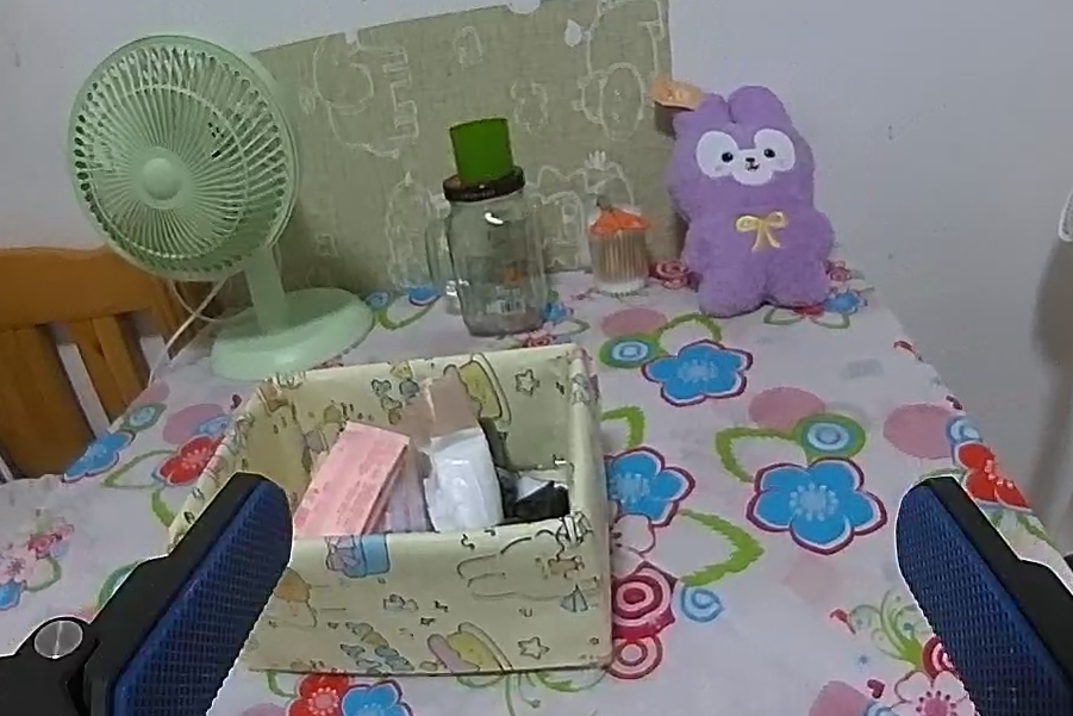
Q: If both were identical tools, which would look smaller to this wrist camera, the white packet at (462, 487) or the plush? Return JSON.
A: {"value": "the plush"}
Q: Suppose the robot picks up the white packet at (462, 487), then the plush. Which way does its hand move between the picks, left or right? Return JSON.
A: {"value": "right"}
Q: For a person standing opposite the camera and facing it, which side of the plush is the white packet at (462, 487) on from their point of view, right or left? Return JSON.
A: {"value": "right"}
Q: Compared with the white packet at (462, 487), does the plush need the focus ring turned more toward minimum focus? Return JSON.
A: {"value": "no"}
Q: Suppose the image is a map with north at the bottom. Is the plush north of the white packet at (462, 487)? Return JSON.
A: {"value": "no"}
